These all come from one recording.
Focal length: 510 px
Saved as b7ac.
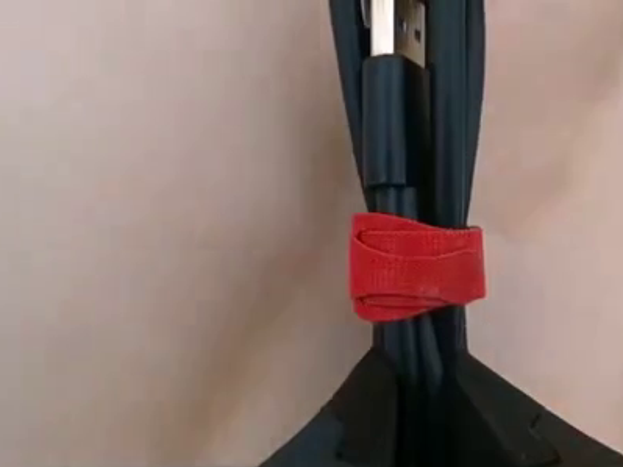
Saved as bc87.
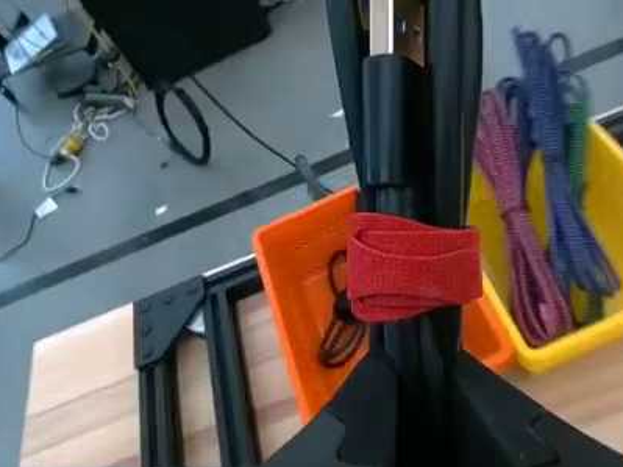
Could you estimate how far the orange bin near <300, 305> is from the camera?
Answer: 345mm.
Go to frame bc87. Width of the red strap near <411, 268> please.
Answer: 17mm.
